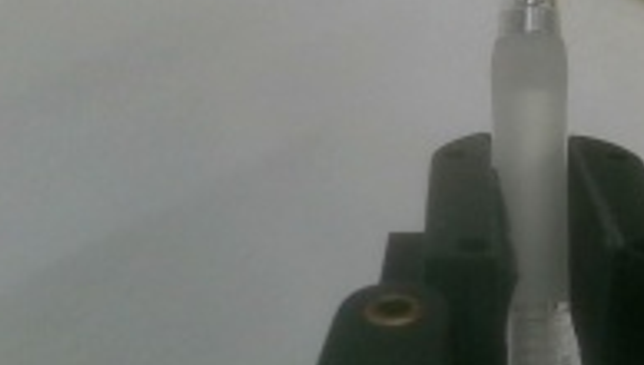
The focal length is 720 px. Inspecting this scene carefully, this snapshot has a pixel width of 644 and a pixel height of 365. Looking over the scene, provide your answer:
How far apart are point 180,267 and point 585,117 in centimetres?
11.7

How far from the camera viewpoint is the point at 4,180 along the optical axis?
176 millimetres

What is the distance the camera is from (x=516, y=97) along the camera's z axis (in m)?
0.087

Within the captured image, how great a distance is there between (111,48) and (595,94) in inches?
5.33

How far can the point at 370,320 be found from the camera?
7.0 centimetres

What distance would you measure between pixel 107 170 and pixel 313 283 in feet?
0.179

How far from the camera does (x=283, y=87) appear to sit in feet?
0.642

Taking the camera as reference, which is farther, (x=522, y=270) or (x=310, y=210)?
(x=310, y=210)

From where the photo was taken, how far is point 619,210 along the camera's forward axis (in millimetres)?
79

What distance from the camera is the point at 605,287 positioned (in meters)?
0.072

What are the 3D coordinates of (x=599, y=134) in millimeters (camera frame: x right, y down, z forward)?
(80, -14, 198)

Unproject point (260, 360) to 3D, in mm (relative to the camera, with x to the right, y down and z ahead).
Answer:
(-12, 38, 160)

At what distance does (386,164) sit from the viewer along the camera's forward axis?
187mm

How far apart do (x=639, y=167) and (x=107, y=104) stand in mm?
137

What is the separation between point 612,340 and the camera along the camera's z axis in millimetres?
71

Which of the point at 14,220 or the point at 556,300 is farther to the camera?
the point at 14,220

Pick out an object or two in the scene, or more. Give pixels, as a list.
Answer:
- clear pen [529, 167]

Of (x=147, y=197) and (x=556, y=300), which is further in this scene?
(x=147, y=197)
